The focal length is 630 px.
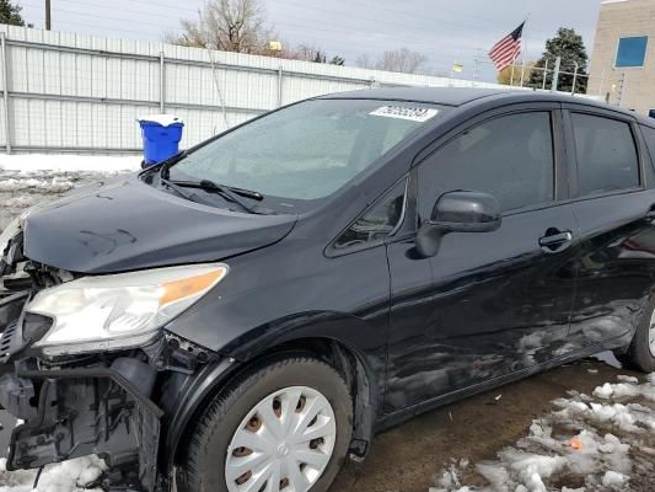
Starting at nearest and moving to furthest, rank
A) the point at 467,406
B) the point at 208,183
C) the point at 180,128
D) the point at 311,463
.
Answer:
the point at 311,463 → the point at 208,183 → the point at 467,406 → the point at 180,128

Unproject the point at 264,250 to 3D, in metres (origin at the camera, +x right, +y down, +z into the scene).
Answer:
(-0.23, 0.02, 2.31)

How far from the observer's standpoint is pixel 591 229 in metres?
3.43

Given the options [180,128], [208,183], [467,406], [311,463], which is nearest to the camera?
[311,463]

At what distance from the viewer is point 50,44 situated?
46.1 feet

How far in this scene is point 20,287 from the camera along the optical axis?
2.98 meters

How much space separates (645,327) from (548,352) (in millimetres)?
1094

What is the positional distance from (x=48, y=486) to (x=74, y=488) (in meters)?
0.10

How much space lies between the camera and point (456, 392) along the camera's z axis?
117 inches

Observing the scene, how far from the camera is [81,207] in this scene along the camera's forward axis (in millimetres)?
2679

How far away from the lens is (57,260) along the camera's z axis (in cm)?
228

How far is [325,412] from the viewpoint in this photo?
2458 mm

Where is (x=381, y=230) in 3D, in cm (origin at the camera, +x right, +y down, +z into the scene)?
(22, -6, 260)

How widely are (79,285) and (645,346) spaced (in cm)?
359

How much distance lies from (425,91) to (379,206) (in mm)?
1095

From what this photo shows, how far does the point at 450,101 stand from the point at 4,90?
13.2 meters

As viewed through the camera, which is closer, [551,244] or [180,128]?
[551,244]

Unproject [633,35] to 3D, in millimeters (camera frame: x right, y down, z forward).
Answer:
(17001, -11710, 34823)

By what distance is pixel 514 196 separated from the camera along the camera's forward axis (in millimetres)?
3160

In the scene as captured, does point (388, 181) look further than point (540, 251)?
No

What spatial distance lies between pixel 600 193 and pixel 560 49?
5242 centimetres

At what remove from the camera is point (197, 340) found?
2.11 meters

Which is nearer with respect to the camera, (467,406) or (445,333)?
(445,333)
